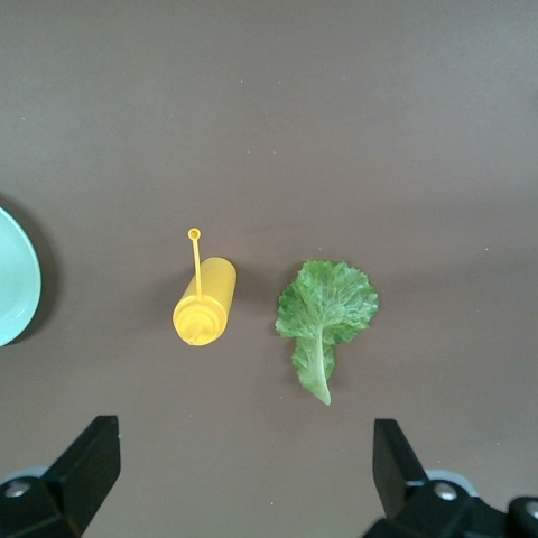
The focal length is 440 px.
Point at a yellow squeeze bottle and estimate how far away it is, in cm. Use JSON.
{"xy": [201, 314], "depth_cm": 37.0}
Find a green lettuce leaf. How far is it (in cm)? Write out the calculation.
Pixel: (330, 303)
Edges: (296, 367), (348, 264)
Apparent span = √((348 - 296)² + (367 - 264)²) = 115 px
Real span ≈ 14.0 cm
Distance from the camera = focal length × real span / apparent span = 440 × 14.0 / 115 = 53.6 cm
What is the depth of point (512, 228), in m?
0.510
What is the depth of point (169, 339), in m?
0.537
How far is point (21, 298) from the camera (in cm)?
50.6
